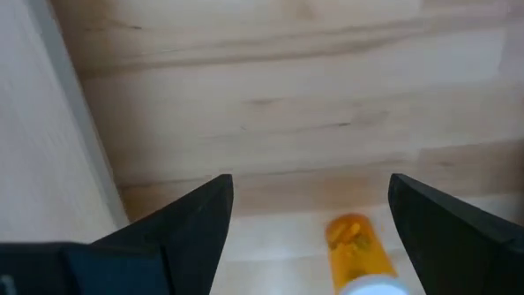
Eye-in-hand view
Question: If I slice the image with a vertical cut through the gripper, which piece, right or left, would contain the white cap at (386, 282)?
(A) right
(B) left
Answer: A

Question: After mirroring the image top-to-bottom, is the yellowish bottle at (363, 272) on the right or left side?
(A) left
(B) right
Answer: B

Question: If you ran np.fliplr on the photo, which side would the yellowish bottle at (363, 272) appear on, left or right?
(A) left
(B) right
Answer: A

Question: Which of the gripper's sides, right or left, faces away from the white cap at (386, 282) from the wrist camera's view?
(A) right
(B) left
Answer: B

